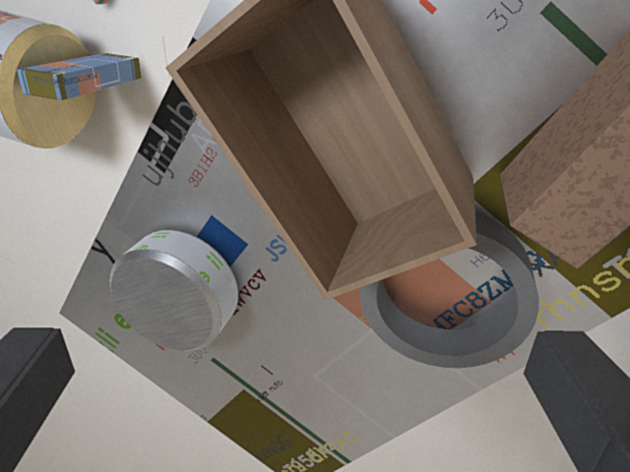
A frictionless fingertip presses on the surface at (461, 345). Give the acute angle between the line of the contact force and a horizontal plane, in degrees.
0
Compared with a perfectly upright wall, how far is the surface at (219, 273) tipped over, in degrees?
0
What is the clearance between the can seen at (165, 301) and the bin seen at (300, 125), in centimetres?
9.6
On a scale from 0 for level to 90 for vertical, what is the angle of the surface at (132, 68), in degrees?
90
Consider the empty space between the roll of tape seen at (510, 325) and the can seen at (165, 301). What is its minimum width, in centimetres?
9.4
